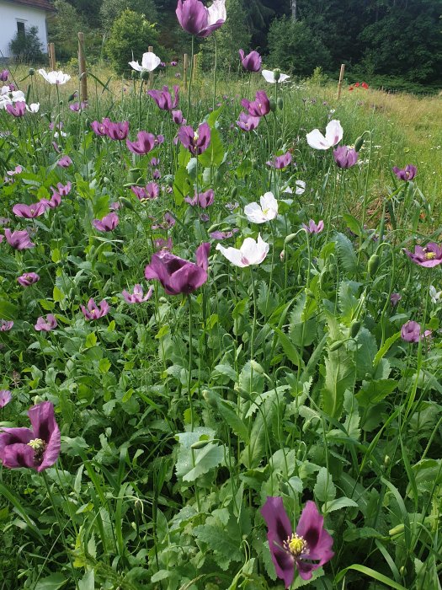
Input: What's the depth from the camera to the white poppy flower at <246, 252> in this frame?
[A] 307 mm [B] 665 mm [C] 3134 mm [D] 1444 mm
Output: [D]
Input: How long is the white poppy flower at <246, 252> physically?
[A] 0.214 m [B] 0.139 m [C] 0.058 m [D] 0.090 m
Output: [D]
